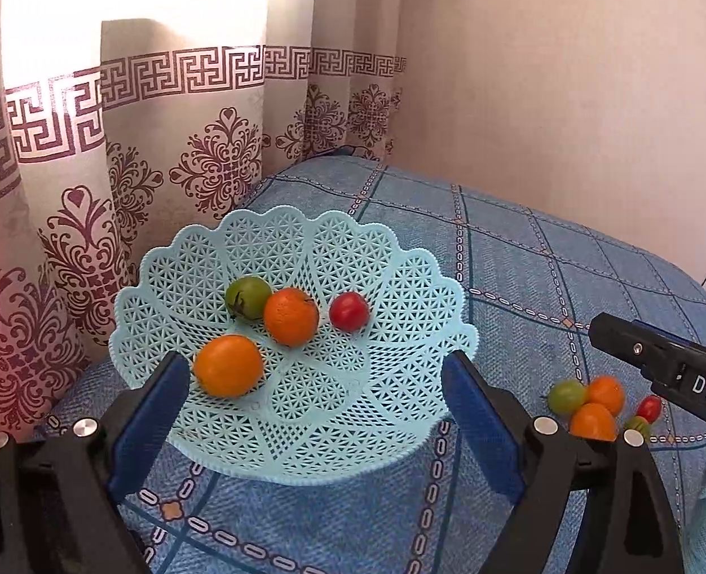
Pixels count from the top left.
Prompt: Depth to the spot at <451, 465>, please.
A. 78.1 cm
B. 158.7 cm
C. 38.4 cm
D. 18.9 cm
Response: D

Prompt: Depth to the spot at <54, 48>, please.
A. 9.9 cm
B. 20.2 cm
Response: A

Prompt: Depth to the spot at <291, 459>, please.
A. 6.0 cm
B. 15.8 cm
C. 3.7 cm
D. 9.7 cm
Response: B

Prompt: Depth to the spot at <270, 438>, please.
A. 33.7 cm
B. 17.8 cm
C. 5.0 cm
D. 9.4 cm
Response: B

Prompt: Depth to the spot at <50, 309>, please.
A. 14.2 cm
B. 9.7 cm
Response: A

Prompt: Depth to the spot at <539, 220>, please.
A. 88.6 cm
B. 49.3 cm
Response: B

